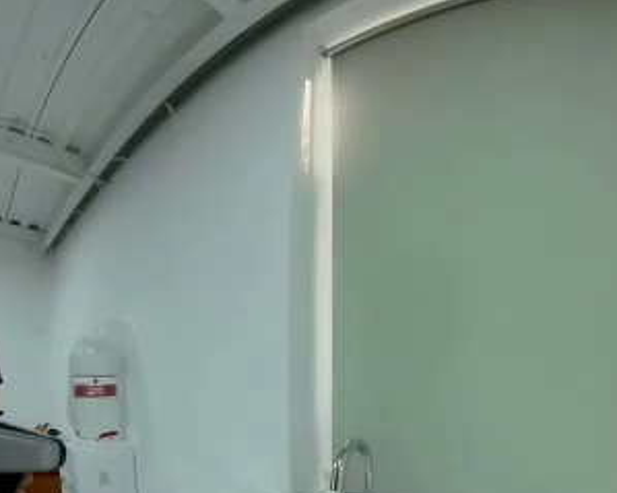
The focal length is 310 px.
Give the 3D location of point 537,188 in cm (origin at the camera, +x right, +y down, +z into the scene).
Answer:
(57.0, -18.3, 70.3)

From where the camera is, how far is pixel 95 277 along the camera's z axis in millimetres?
1992

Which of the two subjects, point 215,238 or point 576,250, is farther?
point 215,238

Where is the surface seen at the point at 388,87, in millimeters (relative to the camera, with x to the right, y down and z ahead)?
(275, -592, 1134)

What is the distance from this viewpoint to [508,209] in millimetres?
729

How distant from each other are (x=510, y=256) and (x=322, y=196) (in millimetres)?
634

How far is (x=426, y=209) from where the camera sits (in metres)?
0.870

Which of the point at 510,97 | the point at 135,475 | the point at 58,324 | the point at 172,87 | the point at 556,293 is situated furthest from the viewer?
the point at 58,324

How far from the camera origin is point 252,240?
40.00 inches

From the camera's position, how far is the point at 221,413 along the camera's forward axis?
33.88 inches

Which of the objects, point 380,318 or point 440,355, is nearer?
point 440,355

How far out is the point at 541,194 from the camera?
691 millimetres

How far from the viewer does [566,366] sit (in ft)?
1.686

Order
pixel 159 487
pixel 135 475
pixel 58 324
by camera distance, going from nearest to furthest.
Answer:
pixel 159 487, pixel 135 475, pixel 58 324

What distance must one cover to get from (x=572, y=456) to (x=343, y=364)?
0.642 metres

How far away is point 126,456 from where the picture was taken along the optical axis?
1.108 meters

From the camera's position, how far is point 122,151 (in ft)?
7.515

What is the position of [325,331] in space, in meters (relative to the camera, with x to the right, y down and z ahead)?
(0.048, 0.251, 0.916)

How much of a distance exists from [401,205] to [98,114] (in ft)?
7.517

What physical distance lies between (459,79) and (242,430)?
129.6 centimetres

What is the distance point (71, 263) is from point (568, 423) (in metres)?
3.567

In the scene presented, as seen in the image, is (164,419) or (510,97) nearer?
(510,97)

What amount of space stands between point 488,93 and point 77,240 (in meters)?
3.236
